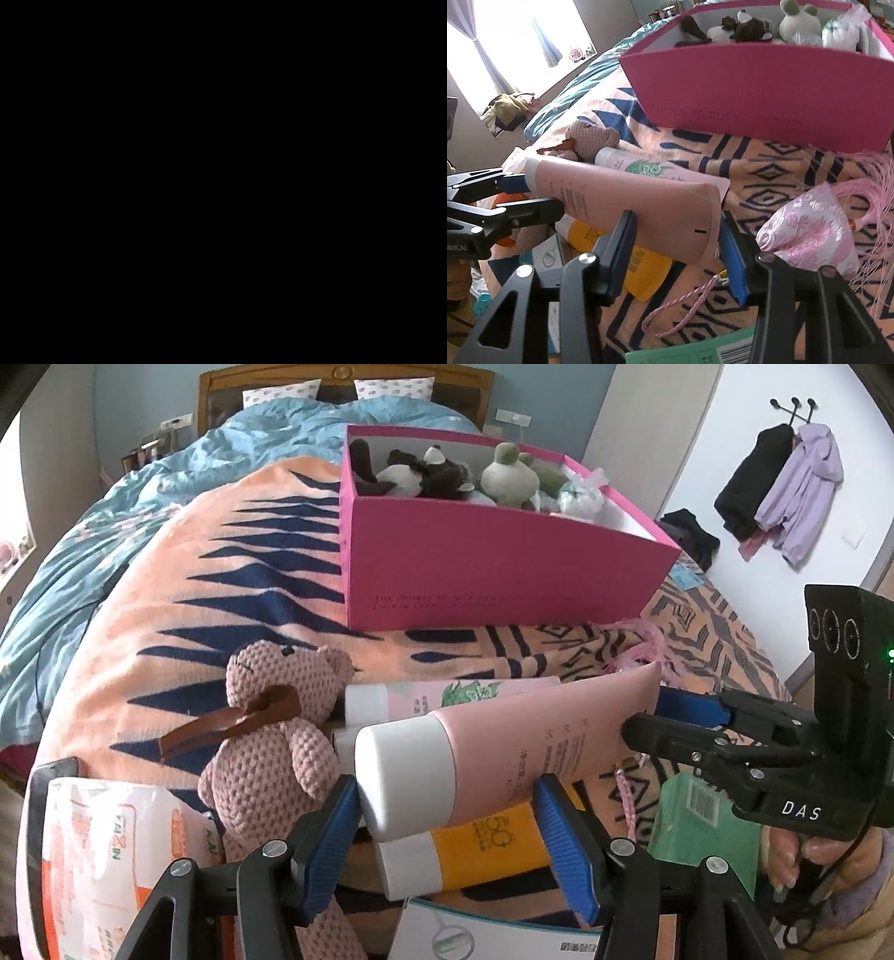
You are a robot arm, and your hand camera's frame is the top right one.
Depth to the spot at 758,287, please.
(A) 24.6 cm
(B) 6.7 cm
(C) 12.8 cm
B

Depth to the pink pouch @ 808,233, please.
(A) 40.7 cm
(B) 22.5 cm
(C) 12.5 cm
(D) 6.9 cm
C

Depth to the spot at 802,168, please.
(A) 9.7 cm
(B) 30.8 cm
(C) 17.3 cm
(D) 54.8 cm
C

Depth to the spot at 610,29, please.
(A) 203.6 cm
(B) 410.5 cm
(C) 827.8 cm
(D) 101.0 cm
A

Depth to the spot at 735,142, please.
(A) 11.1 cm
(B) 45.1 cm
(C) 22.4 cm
C

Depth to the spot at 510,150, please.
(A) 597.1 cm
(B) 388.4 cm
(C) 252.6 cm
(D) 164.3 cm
D

